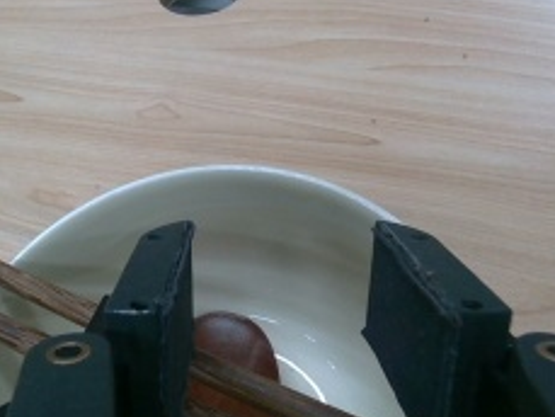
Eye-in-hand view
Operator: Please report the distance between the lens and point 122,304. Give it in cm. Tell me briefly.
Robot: Point 122,304 has a depth from the camera of 7.3 centimetres.
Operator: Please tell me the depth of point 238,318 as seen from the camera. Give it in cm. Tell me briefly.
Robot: In this image, the depth of point 238,318 is roughly 16.4 centimetres.
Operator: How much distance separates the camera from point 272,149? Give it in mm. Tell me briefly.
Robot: Seen from the camera, point 272,149 lies at a depth of 234 millimetres.
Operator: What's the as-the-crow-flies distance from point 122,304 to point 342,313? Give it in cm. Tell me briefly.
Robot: The distance from point 122,304 to point 342,313 is 9.0 centimetres.
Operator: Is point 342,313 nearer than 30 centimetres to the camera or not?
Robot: Yes
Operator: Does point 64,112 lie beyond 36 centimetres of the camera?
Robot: No
